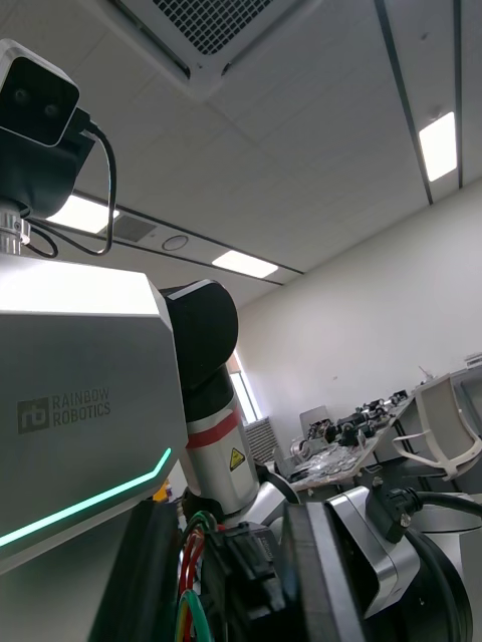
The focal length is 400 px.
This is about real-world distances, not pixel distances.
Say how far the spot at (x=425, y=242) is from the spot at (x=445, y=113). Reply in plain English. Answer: Best guess: 1.95 m.
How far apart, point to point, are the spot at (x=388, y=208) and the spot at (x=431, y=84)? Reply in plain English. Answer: Roughly 1.85 m in a straight line.
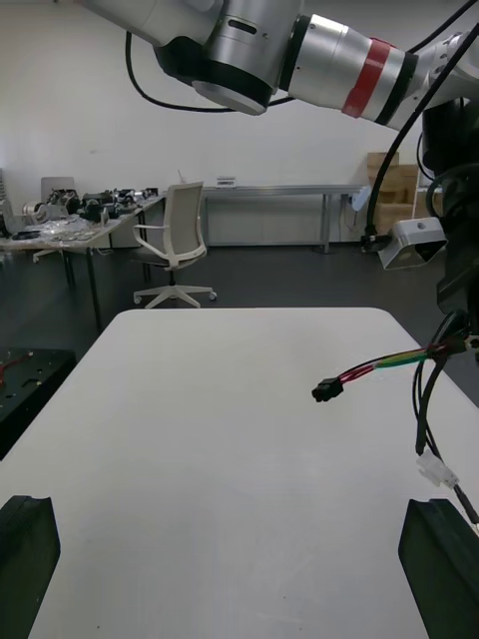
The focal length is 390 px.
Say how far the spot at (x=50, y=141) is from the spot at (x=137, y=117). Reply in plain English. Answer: Best guess: 1.09 m.
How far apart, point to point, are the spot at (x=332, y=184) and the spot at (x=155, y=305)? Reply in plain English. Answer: Roughly 3.00 m in a straight line.
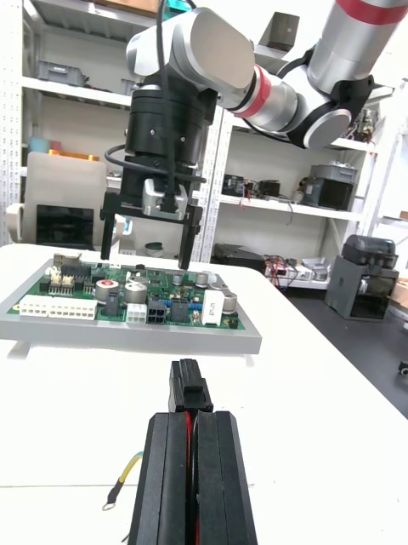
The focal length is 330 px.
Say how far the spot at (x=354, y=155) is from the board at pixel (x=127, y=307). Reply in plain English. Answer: Best guess: 3.10 m.
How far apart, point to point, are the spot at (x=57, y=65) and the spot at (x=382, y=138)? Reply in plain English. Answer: Roughly 2.47 m in a straight line.
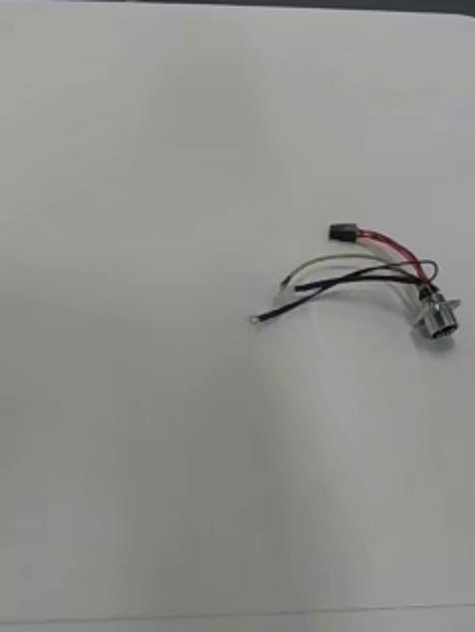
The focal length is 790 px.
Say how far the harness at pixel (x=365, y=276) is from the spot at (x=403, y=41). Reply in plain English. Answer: Best guess: 0.51 m.
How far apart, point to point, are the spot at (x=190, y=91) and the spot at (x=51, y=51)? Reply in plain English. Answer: Roughly 0.20 m in a straight line.
